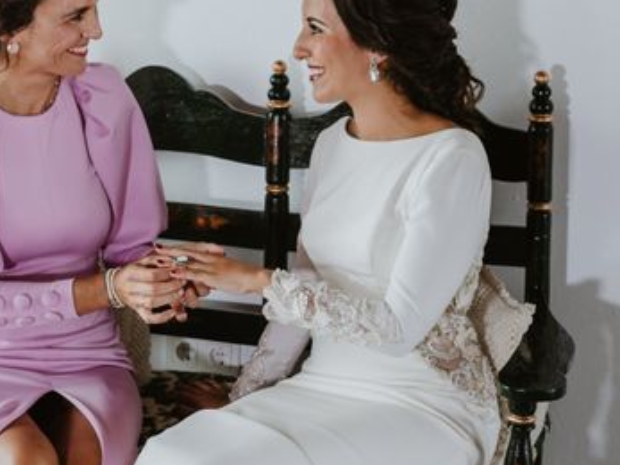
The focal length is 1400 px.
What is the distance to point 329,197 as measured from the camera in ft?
8.62

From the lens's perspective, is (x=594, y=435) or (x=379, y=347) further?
(x=594, y=435)

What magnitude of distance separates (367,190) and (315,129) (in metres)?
0.32

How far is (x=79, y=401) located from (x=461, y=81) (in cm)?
91

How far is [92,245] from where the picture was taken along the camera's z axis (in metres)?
2.74

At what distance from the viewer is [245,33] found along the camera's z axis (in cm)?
292

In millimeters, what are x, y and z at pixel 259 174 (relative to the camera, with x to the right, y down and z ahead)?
(-107, -124, 2997)

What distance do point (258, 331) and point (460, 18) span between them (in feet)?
2.51

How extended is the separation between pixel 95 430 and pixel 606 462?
1.10m

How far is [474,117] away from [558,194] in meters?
0.28

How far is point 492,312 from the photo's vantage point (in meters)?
2.58

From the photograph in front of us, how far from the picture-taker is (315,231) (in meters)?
2.64

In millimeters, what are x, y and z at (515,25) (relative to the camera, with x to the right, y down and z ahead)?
(401, -403, 2765)

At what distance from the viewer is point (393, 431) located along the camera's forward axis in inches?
94.8

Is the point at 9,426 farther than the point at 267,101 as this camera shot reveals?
No

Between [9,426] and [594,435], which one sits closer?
[9,426]

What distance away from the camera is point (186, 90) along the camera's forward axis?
9.45 feet

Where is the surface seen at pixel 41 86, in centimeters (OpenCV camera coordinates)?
(-52, -28, 268)

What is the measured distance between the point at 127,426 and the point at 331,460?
42cm

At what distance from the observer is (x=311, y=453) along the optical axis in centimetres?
232

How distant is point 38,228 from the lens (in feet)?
8.71
